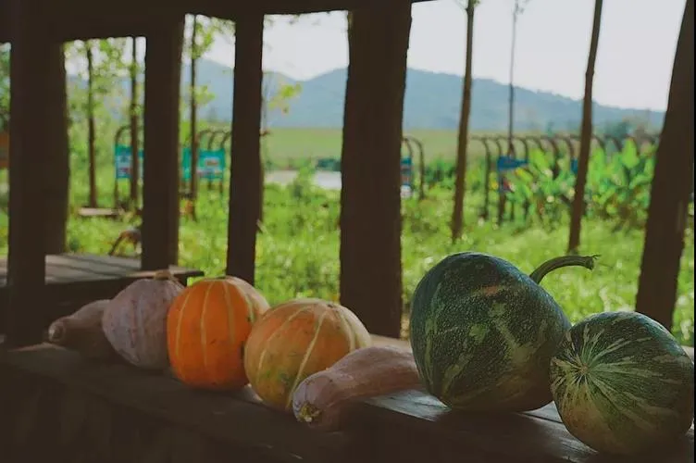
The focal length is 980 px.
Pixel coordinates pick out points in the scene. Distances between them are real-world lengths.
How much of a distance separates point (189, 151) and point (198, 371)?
48.0 feet

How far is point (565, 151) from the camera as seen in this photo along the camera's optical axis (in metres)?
16.0

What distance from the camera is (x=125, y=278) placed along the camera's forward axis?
4.66 meters

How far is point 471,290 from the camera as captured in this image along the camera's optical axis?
6.27 ft

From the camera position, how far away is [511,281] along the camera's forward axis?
6.24ft

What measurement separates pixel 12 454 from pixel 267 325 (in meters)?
1.25

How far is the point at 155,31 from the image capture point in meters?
4.30

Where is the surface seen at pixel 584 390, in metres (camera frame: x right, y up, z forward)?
(0.42, -0.28, 1.73)

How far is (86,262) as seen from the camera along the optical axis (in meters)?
5.27

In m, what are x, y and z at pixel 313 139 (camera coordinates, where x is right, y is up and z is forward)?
(-2.35, 6.22, 66.06)

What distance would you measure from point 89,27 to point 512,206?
958 cm

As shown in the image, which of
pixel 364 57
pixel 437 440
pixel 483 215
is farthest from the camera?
pixel 483 215

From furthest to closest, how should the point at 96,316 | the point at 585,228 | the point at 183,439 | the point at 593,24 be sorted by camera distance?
the point at 585,228
the point at 593,24
the point at 96,316
the point at 183,439

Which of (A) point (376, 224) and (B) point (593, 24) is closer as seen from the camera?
(A) point (376, 224)

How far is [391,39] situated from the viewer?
468 cm

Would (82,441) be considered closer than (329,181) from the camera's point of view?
Yes

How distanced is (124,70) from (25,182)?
1000 cm

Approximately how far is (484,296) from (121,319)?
126 centimetres

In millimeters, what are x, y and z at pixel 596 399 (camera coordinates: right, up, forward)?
(435, -294, 1711)

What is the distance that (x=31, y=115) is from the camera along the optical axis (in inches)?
124

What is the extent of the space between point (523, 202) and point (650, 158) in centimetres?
172

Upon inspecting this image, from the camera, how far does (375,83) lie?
466 centimetres

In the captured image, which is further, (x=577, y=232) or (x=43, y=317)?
(x=577, y=232)
